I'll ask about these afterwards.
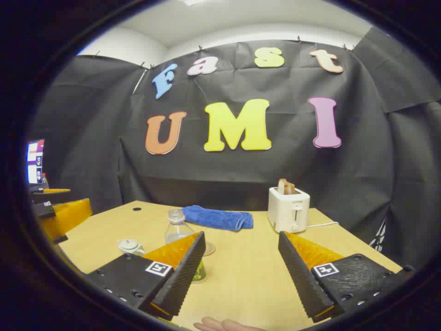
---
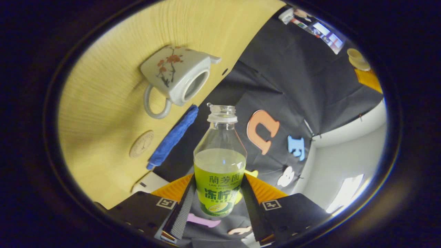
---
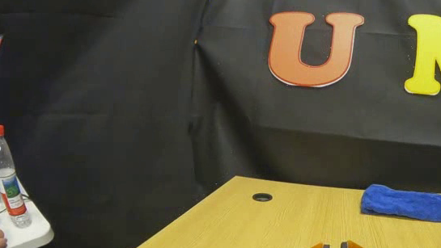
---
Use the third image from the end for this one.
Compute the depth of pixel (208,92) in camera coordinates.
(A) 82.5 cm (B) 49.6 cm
A
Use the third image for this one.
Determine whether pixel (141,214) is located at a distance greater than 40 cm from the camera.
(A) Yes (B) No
A
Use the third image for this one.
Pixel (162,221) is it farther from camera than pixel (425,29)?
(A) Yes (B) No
A
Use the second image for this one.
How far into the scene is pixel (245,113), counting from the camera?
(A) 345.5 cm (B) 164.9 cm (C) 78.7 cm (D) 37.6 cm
C
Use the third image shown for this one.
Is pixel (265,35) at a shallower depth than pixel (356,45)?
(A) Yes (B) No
B
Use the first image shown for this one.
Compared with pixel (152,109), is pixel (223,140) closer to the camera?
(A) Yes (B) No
A
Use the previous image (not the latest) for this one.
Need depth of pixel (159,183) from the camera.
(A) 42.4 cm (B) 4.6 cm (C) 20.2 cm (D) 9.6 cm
A
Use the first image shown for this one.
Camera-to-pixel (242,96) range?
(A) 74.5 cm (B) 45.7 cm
A
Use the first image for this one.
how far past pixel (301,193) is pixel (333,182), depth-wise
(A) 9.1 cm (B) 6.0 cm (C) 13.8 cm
A
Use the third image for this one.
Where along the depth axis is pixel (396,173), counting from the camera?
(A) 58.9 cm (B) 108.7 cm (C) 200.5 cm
A
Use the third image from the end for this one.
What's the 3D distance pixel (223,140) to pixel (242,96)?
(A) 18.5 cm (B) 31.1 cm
B
